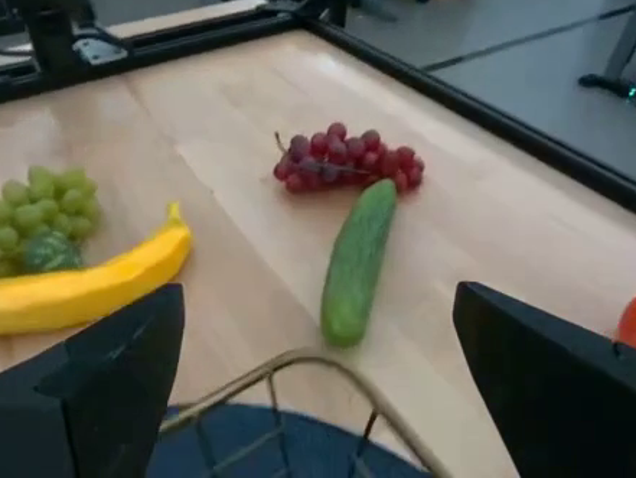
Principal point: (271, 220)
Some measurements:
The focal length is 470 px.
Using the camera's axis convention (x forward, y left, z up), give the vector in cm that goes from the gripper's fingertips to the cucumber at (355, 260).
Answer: (21.2, -4.6, -0.9)
